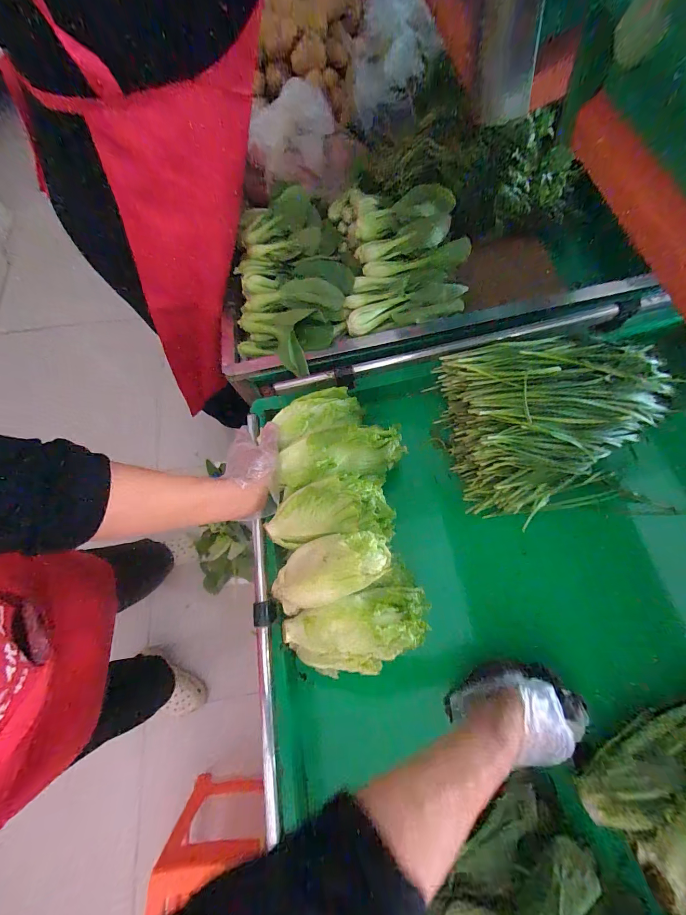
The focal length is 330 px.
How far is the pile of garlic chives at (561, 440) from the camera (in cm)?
51.8
